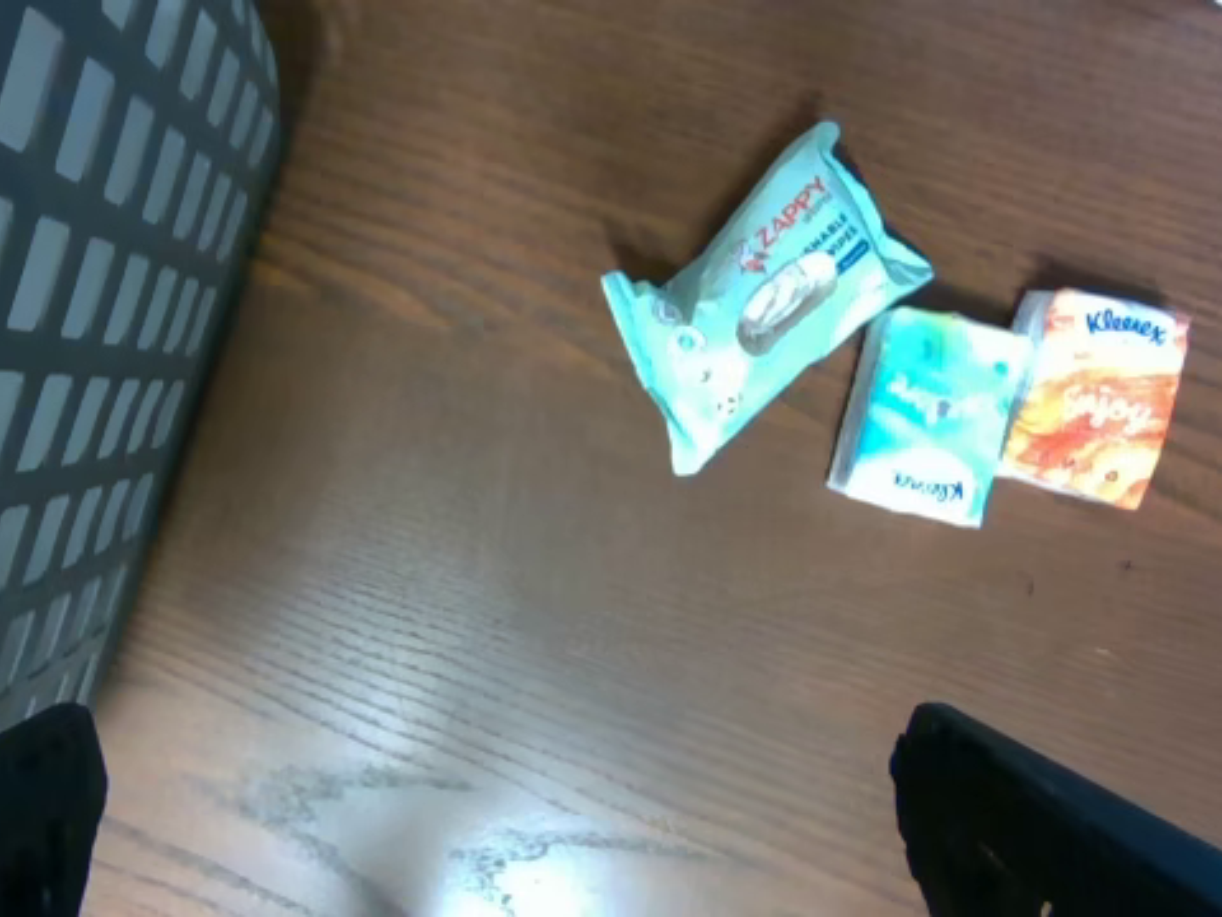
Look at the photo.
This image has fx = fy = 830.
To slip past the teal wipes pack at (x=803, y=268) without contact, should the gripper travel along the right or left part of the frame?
Left.
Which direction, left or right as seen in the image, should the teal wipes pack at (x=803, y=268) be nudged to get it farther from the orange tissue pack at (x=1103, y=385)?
Left.
